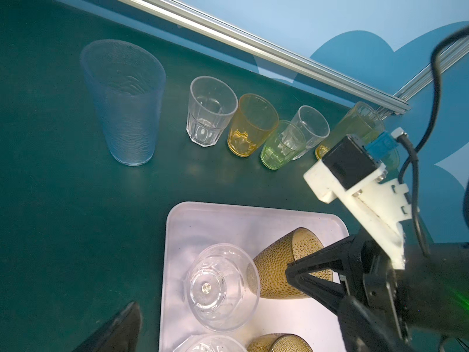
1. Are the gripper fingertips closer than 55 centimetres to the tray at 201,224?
yep
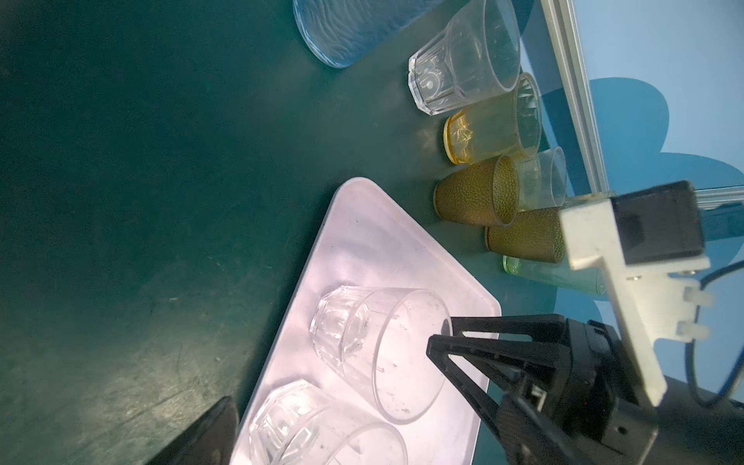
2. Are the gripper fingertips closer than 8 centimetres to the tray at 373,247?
nope
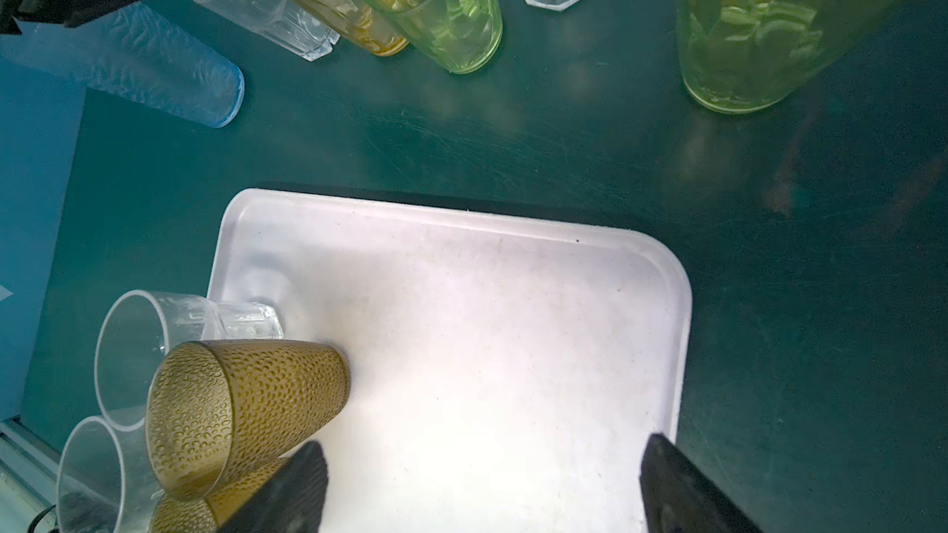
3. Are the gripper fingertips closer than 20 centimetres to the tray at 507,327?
yep
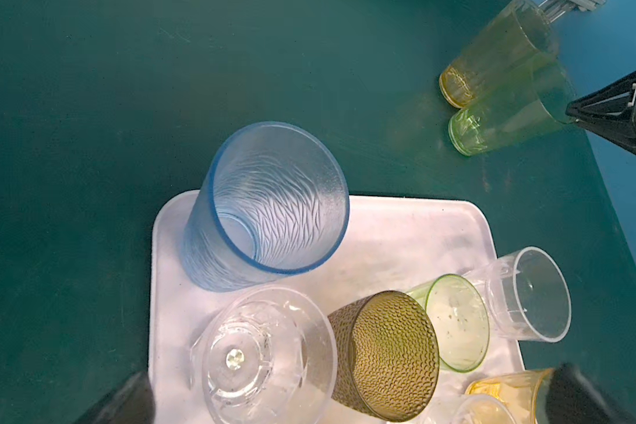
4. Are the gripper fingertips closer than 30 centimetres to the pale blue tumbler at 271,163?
yep
